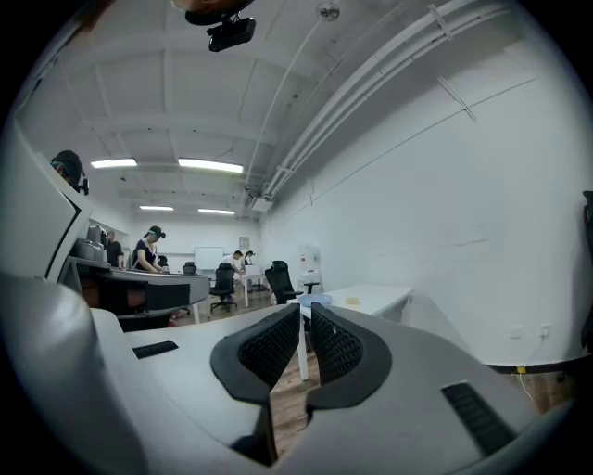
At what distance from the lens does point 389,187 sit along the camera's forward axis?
4.162 ft

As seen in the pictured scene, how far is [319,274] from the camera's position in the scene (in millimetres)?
2228

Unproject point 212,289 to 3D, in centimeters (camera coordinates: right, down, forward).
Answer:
(-199.9, 117.8, 264.3)

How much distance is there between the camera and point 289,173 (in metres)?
2.531

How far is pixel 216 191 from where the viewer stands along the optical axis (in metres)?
3.974

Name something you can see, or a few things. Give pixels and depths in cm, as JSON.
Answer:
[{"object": "table", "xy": [371, 298], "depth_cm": 90.8}]

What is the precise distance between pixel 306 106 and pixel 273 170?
1628 millimetres

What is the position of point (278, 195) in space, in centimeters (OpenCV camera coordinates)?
(-78.9, -126.4, 420.1)

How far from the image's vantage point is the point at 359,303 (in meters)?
0.818

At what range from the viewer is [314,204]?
2.455 m

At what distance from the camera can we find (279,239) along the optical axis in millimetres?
3893

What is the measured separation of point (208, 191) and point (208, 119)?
262.0 centimetres

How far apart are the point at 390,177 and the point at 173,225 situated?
6482 mm

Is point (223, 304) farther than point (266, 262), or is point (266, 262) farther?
point (266, 262)

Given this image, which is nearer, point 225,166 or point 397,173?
point 397,173

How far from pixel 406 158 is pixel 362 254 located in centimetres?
112.5

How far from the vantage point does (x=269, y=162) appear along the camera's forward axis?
10.613ft

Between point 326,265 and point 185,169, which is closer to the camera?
point 326,265
